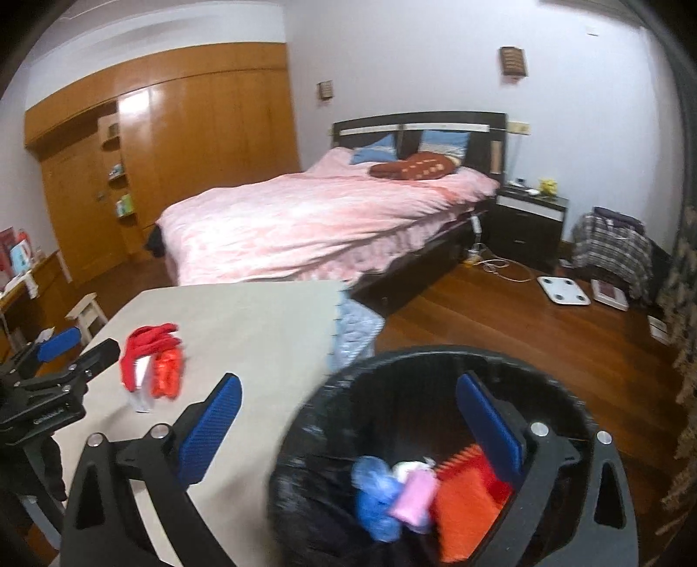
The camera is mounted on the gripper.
The depth at the spot at pixel (478, 206) is 1.53m.
The depth at the spot at pixel (467, 310) is 1.20m.
The depth at the spot at pixel (475, 104) is 1.52m.
The depth at the spot at pixel (266, 328) is 0.41m.
The depth at the spot at pixel (373, 96) is 2.14m.
The depth at the spot at pixel (542, 261) is 1.41m.
